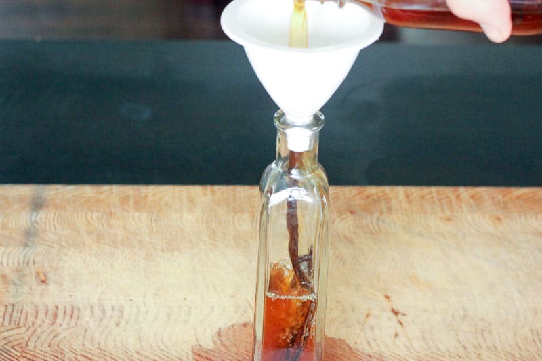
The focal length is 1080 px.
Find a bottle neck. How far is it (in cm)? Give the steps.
Position in the image: (297, 143)
Opposite edges: (297, 123), (297, 171)
Size in the image = 171 − 123 = 48 px
Actual size ≈ 2.7 cm
Depth = focal length × actual size ÷ size in the image = 1080 × 2.7 ÷ 48 = 60.8 cm
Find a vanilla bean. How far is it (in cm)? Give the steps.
Position in the image: (295, 242)
Opposite edges: (288, 196), (303, 286)
Size in the image = √((303 − 288)² + (286 − 196)²) = 91 px
Actual size ≈ 5.4 cm
Depth = focal length × actual size ÷ size in the image = 1080 × 5.4 ÷ 91 = 64.1 cm
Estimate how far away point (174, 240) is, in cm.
76.4
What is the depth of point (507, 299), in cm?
72.2
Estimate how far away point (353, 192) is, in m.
0.820
